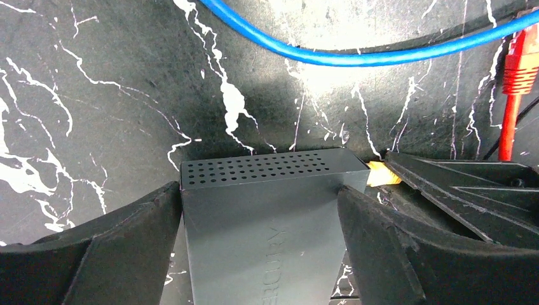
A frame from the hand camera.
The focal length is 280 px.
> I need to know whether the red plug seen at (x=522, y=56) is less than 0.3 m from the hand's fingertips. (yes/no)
yes
